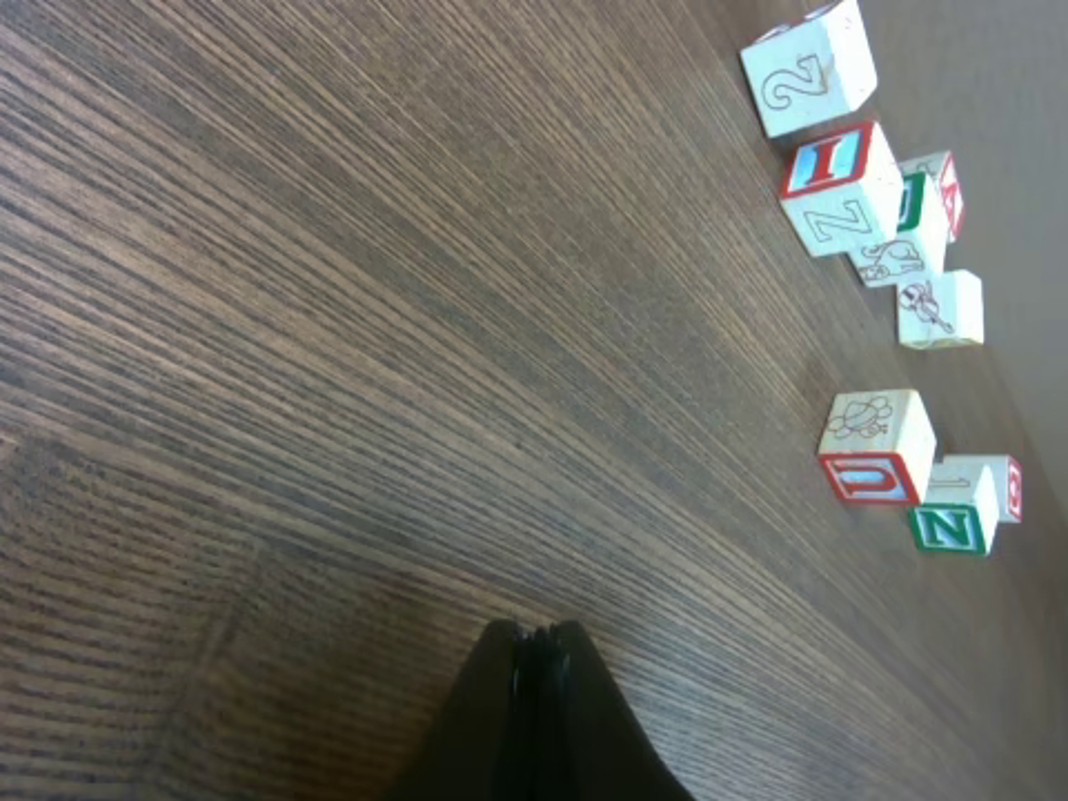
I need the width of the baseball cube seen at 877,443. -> 4.1 cm
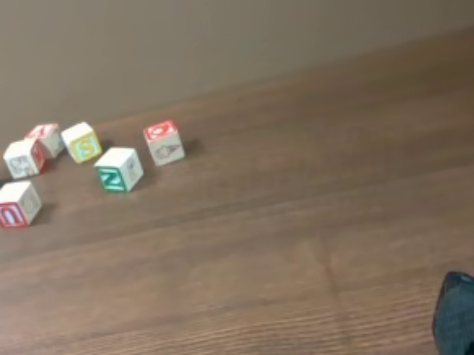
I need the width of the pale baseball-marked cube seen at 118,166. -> 3.9 cm
